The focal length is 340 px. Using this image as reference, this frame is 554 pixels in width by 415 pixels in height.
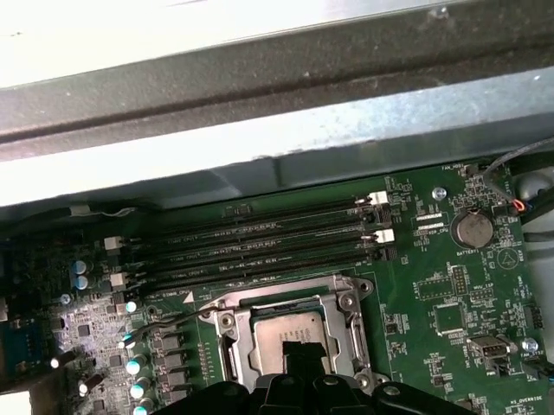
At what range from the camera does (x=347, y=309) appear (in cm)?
19.3

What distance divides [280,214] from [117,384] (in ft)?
0.460

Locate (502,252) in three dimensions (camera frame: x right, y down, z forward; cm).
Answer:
(13.1, 2.4, 19.7)

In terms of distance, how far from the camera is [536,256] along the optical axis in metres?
0.211

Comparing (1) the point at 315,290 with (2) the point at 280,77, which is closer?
(2) the point at 280,77

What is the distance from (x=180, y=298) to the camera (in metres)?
0.202

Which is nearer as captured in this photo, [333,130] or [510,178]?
[333,130]

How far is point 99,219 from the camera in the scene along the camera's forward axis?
0.649 ft

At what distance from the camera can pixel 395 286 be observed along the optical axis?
198 mm

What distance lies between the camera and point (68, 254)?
0.673 feet

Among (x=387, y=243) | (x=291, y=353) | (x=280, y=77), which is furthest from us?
(x=387, y=243)

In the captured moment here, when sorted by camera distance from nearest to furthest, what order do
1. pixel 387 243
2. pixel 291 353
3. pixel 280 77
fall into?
pixel 280 77 → pixel 291 353 → pixel 387 243

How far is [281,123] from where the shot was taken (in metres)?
0.054

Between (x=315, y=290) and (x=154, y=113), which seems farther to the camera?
(x=315, y=290)

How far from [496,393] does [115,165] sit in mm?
235

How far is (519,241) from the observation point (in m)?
0.197

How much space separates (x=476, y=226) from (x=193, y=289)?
0.547ft

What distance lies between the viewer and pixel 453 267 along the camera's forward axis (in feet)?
0.649

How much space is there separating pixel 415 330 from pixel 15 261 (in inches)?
9.48

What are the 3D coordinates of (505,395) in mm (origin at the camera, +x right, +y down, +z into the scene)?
(131, 105, 194)

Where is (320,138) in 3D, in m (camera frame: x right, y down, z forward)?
(0.007, -0.012, 0.054)

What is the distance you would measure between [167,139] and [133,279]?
0.158 metres

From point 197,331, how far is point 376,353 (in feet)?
0.345
